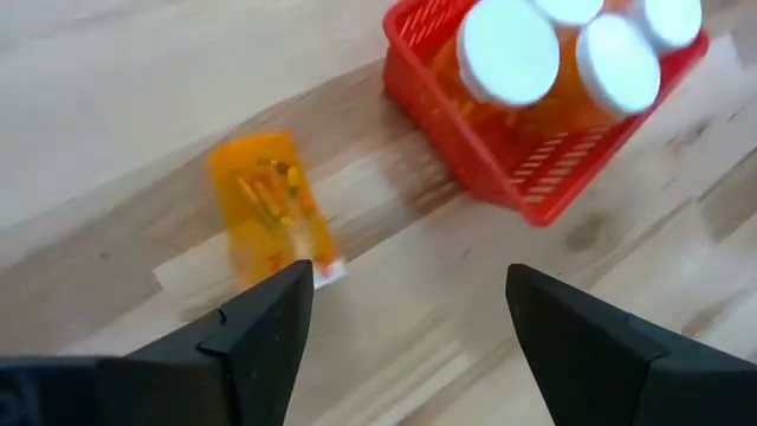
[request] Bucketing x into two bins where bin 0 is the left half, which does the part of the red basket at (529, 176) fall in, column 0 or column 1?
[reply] column 1
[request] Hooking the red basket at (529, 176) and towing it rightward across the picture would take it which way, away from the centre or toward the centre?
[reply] away from the centre
